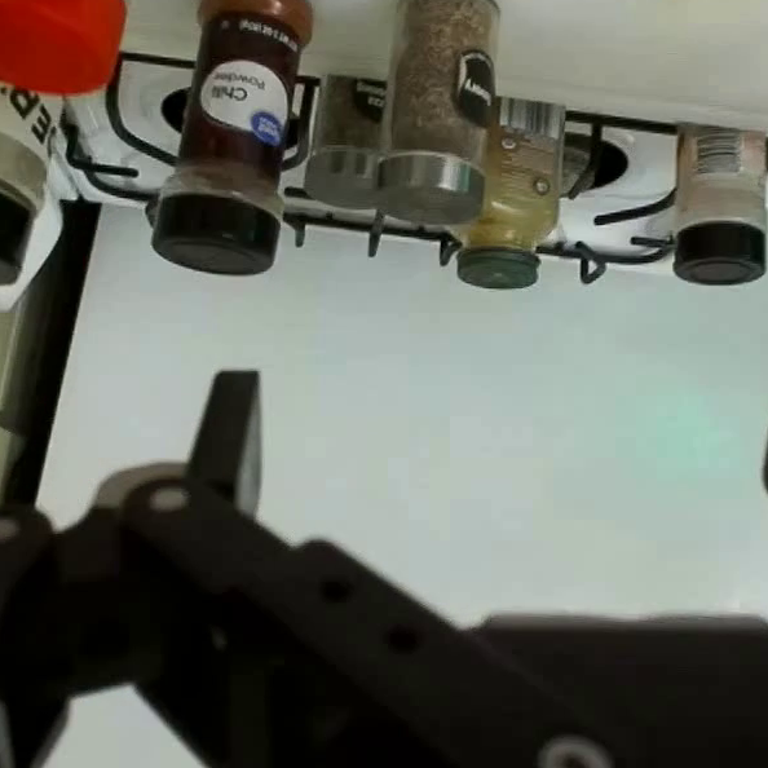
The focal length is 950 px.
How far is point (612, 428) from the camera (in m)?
0.791
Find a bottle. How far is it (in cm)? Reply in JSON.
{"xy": [229, 135], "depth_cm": 36.5}
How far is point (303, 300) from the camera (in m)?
0.804
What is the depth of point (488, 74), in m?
0.378
